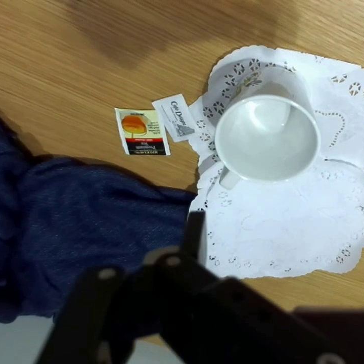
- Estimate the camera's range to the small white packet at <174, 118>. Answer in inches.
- 16.8 inches
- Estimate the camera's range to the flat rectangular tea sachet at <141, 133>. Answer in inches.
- 17.5 inches
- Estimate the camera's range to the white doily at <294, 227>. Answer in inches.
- 20.2 inches
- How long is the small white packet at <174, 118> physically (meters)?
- 0.055 meters
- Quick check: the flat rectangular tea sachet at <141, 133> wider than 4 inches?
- No
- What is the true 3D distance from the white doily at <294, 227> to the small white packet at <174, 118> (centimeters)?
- 22.1 centimeters
